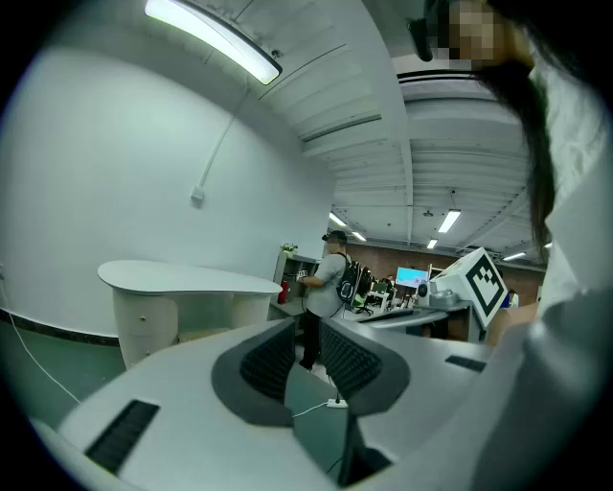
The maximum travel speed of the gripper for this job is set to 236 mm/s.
whether the point at 315,130 is farther from the viewer than the lit screen at 414,279
(Y/N) N.
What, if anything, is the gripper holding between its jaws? The gripper is not holding anything between its jaws.
What depth does the camera see the point at 209,213 at? Approximately 1.04 meters.
Give me the direct distance from the lit screen at 414,279 to the point at 209,213. Approximately 5.80 meters.
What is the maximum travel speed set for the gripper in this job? The maximum travel speed is set to 236 mm/s.
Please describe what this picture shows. The picture is a fisheye view over two dark, ribbed gripper fingers in an indoor workspace, with a white curved-top desk against a pale wall, a person wearing a backpack standing beyond it, a black-and-white square marker on the right, and another person with long dark hair close to the camera.
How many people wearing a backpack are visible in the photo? One person wearing a backpack is visible.
The point at 298,263: less than 1 meter from camera? (Y/N) N.
